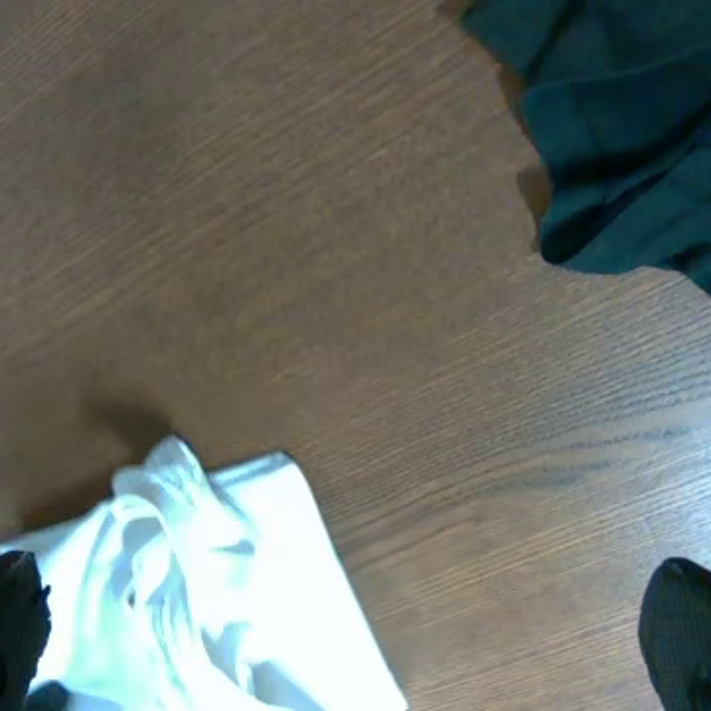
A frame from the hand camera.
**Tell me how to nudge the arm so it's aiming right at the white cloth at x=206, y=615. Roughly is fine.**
3 inches to the left, 7 inches down.

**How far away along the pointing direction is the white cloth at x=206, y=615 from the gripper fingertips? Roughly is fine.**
7 inches.

